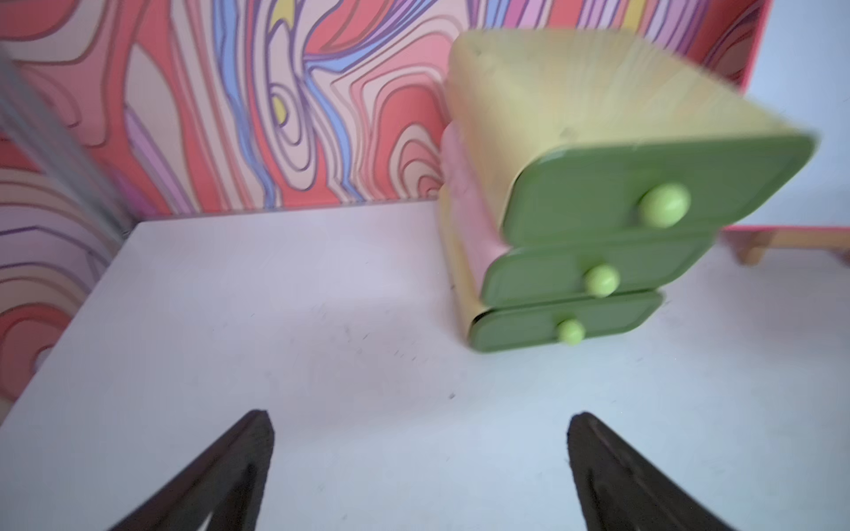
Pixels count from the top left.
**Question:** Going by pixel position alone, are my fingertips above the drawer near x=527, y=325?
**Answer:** No.

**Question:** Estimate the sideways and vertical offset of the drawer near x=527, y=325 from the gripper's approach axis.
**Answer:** 3.8 inches right, then 3.7 inches down.

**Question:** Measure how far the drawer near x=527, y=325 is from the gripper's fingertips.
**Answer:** 8.6 inches.

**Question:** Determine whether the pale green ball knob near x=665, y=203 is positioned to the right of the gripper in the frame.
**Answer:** Yes.

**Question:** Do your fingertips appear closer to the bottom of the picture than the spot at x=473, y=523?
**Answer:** No.

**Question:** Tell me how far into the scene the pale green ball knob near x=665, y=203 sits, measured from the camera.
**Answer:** 7.2 inches.

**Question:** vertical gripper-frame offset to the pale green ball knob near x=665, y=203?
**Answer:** 1.4 inches up.

